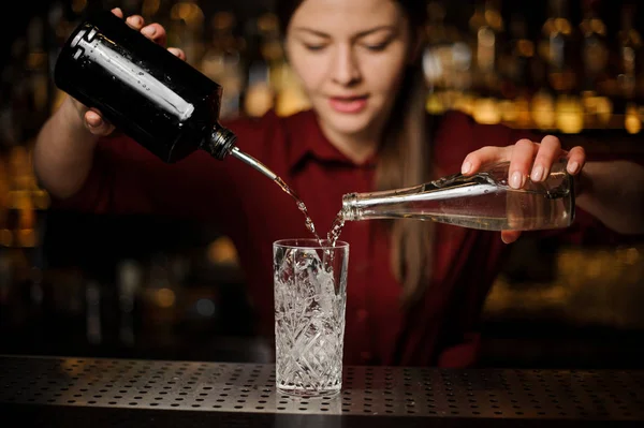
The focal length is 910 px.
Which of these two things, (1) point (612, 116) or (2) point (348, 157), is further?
(1) point (612, 116)

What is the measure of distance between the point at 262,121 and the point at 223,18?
1232 millimetres

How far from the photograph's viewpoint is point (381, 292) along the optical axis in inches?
73.7

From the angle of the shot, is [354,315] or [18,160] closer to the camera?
[354,315]

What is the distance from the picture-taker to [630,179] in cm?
166

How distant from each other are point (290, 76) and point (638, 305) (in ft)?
4.75

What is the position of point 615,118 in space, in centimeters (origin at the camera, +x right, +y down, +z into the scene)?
(99, -32, 306)

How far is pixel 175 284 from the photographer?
126 inches

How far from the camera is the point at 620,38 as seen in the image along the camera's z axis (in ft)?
10.2

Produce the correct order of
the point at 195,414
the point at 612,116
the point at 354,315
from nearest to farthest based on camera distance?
the point at 195,414
the point at 354,315
the point at 612,116

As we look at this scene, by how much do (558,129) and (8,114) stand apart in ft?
6.21

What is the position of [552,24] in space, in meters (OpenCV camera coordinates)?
(0.80, -0.66, 3.15)

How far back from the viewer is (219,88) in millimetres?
1310

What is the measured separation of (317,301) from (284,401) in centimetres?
14

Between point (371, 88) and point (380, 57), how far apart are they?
6 centimetres

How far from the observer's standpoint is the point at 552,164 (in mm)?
1234

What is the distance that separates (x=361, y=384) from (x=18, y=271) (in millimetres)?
2213

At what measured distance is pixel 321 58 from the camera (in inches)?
72.1

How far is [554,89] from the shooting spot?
315 cm

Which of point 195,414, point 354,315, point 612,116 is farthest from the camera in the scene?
point 612,116

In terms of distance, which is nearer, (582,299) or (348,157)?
(348,157)

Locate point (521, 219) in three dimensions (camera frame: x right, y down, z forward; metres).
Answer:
(0.28, 0.01, 1.29)

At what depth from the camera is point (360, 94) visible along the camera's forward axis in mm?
1814
